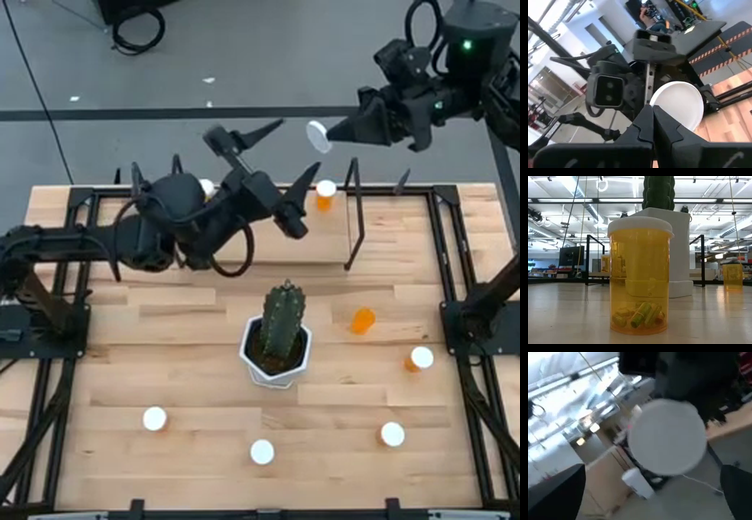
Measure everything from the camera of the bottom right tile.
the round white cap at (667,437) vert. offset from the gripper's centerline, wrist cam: 1.7 centimeters up
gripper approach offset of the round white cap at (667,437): 1.2 centimeters
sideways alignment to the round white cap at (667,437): 0.6 centimeters to the right
